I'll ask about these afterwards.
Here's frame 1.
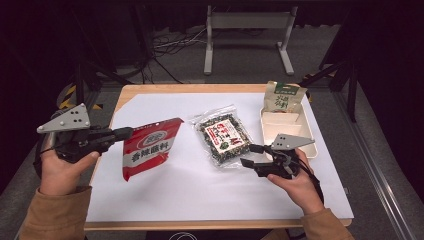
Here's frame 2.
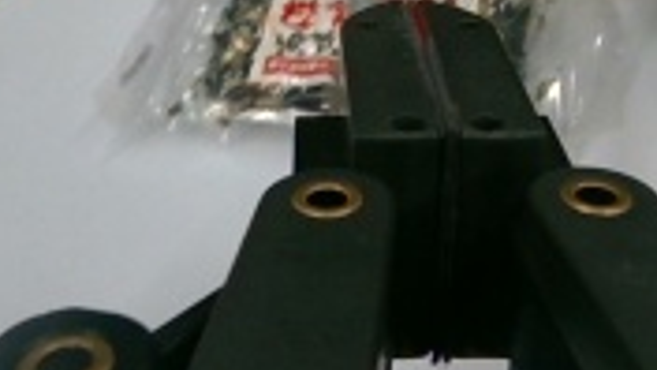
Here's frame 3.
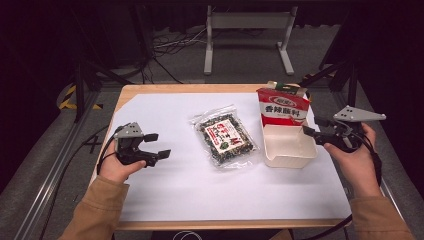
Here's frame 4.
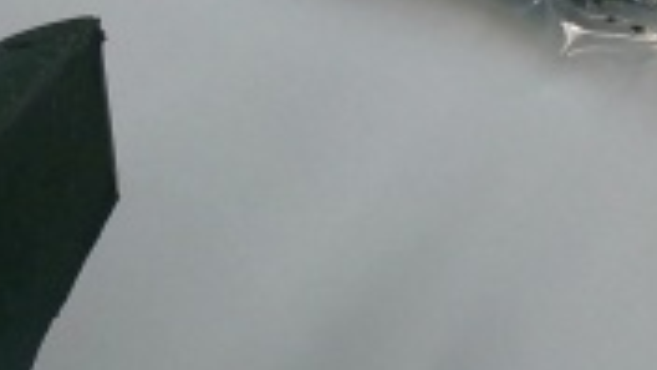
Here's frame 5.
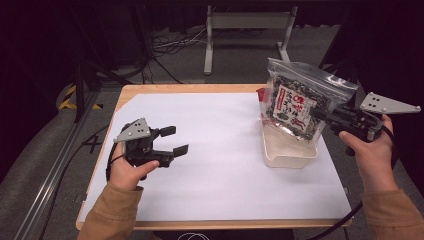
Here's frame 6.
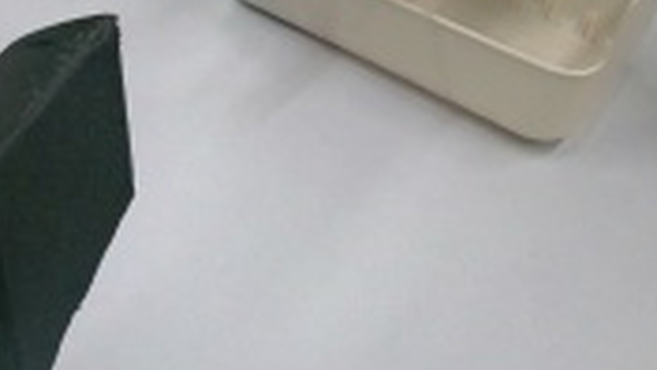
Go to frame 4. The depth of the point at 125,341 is 19.0 cm.
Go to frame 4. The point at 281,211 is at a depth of 21.4 cm.
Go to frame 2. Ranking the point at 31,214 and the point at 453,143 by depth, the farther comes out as the point at 31,214.
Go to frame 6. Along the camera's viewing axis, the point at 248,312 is 31.3 cm out.
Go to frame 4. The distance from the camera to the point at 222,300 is 19.9 cm.
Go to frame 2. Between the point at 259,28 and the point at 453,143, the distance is 38.4 cm.
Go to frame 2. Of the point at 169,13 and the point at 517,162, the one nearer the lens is the point at 517,162.
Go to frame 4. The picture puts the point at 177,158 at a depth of 21.8 cm.
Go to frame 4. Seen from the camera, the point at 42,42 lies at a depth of 9.3 cm.
